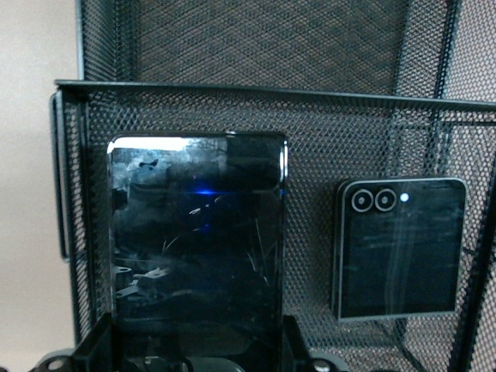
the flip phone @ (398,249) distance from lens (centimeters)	19
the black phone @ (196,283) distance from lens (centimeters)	14
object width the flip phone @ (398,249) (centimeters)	7
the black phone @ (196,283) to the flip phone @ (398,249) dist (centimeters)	12
